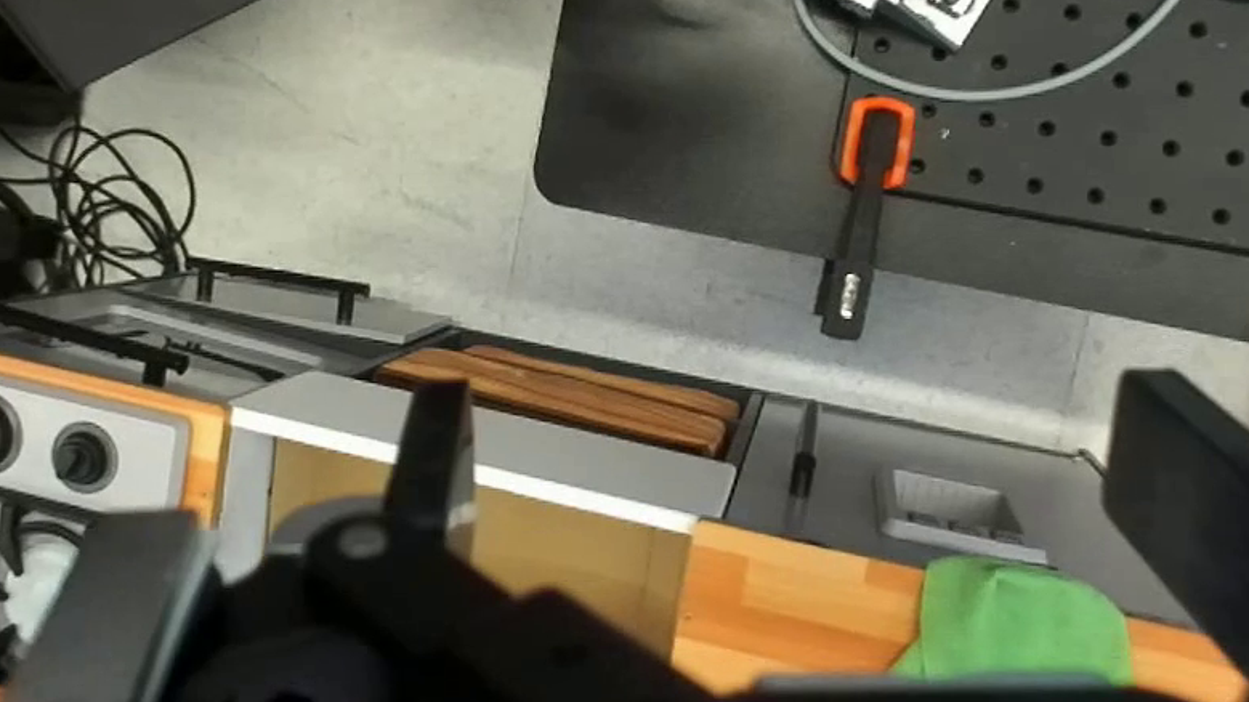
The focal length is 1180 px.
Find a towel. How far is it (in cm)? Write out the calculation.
Location: (1007, 633)
Opposite edges: (916, 619), (1126, 621)
Apparent size = √((1126 − 916)² + (621 − 619)²) = 210 px
True size ≈ 11.9 cm
Depth = focal length × true size ÷ apparent size = 1180 × 11.9 ÷ 210 = 66.9 cm
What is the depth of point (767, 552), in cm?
73.4
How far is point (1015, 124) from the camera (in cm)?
52.8
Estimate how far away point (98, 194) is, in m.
1.505
